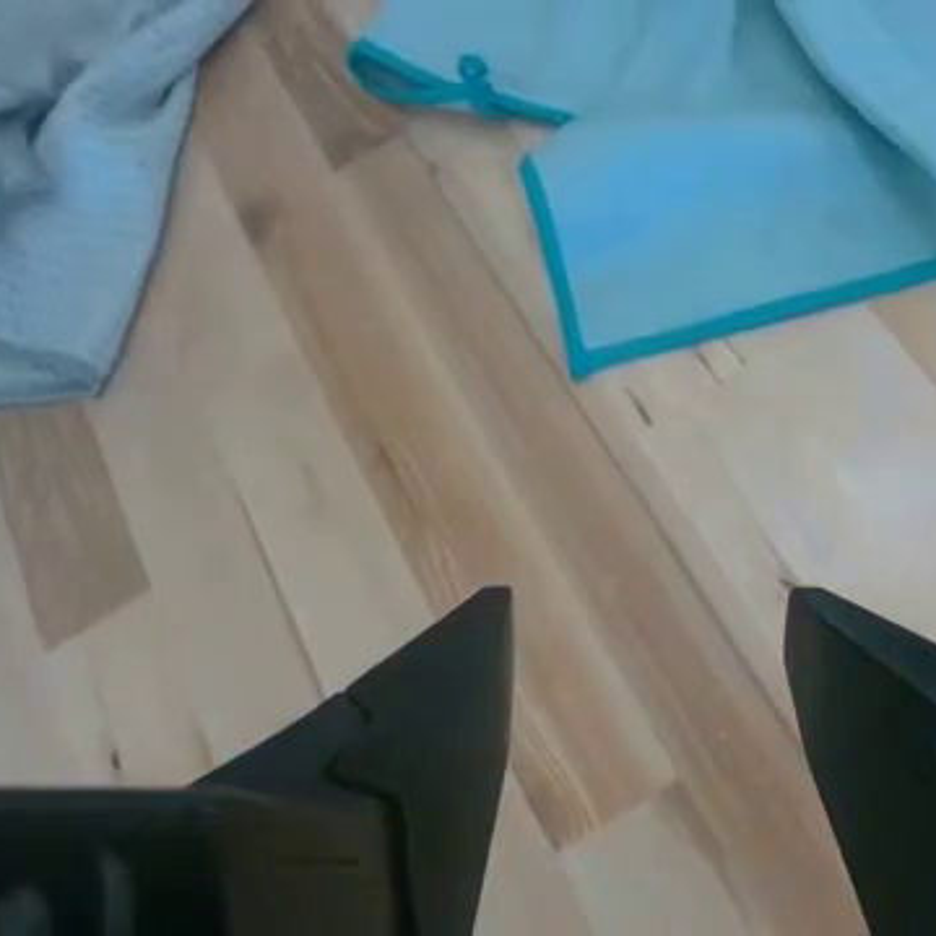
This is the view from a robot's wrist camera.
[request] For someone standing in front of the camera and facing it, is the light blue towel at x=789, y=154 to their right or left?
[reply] left
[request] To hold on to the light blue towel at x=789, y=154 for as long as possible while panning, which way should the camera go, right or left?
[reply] right
